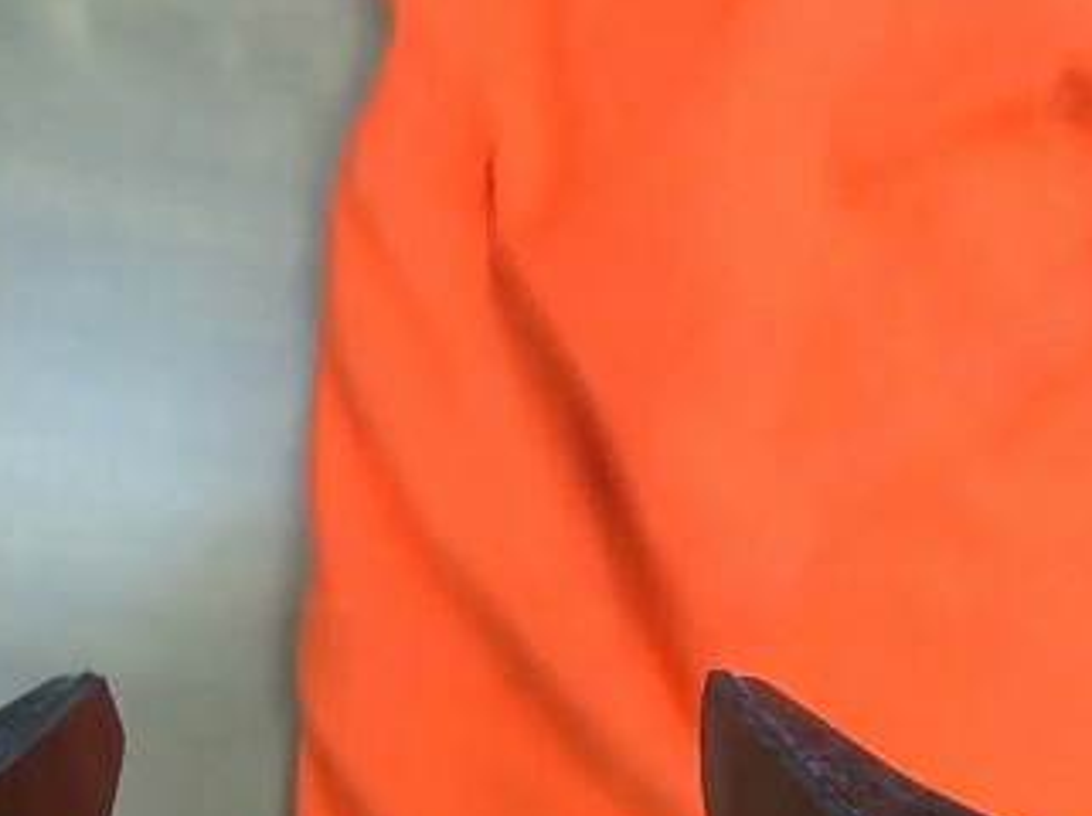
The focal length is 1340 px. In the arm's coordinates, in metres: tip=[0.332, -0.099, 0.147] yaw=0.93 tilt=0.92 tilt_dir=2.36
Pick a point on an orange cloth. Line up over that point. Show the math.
Orange cloth: pixel (937, 273)
Spot straight below the gripper: (318, 644)
Offset right in the image ~ 0.144 m
Offset up in the image ~ 0.083 m
Image right, in the arm's axes = (cos(yaw), sin(yaw)) = (cos(0.93), sin(0.93)) = (0.598, 0.802)
Image up, in the arm's axes = (-sin(yaw), cos(yaw)) = (-0.802, 0.598)
Move = offset right * image right + offset up * image up = 0.144 * (0.598, 0.802) + 0.083 * (-0.802, 0.598) = (0.020, 0.165) m
New position = tip + move = (0.332, -0.099) + (0.020, 0.165) = (0.352, 0.066) m
Length of the move = sqrt(0.020**2 + 0.165**2) = 0.166 m
Lined up already (within 0.02 m)? 0.166 >= 0.02, so no
